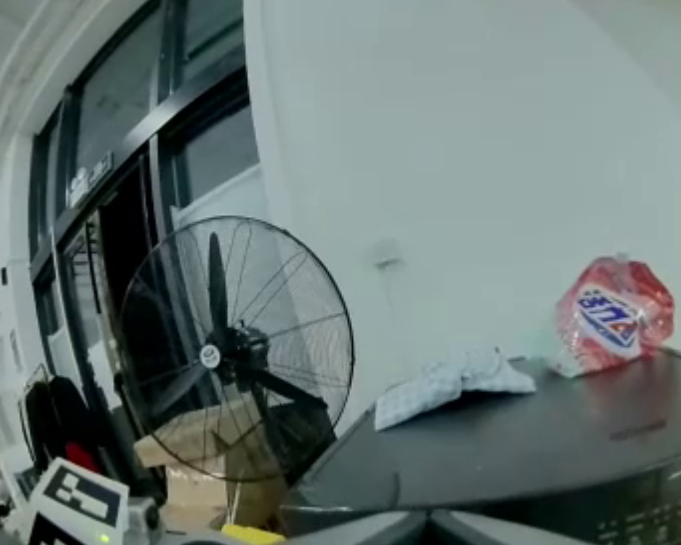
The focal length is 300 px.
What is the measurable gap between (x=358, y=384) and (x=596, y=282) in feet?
2.780

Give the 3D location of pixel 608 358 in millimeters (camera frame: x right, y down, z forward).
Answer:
(413, 112, 338)

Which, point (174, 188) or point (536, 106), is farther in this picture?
point (174, 188)

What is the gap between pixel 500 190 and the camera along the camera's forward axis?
2.966ft

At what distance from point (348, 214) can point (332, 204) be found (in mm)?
74

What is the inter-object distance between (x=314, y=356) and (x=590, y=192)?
102.8cm

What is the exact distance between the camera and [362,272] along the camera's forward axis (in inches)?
42.12

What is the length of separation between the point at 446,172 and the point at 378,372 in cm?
72.1

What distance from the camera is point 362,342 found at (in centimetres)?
104.9

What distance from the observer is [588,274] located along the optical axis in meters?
0.414

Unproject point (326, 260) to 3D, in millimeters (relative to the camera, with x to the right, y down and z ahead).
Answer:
(-50, -43, 1127)

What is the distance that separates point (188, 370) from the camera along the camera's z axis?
2.962ft

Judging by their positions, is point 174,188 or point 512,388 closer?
point 512,388

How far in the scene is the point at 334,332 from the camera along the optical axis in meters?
0.876

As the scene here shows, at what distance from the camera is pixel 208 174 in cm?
201.1

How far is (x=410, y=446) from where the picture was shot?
34.0 centimetres

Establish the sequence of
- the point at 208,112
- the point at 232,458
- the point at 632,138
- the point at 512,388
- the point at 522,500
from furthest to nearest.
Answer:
1. the point at 208,112
2. the point at 232,458
3. the point at 632,138
4. the point at 512,388
5. the point at 522,500

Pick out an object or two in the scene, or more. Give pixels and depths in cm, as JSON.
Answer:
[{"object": "standing fan", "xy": [236, 354], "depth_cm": 87.8}, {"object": "red bag", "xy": [616, 316], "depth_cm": 35.2}]
